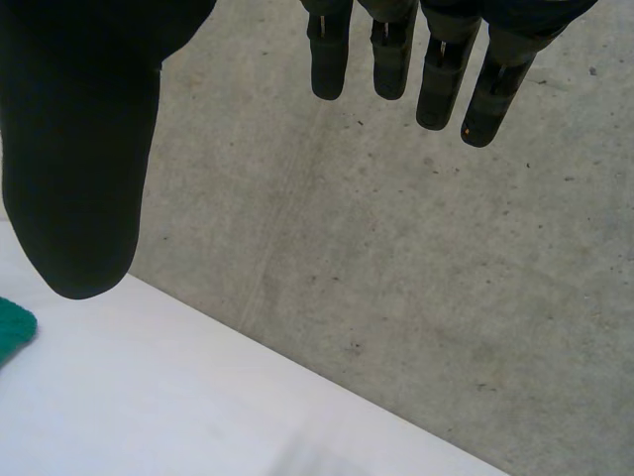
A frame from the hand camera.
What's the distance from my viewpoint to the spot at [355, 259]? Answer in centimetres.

65.9

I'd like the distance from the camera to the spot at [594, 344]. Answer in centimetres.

55.9

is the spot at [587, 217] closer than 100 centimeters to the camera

Yep.

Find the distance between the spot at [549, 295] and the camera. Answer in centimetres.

57.4

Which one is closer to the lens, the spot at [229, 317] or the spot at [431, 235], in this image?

spot at [431, 235]

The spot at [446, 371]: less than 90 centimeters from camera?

Yep.

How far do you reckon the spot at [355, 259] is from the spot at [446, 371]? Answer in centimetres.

23.0

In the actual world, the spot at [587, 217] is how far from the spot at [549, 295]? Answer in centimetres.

12.4

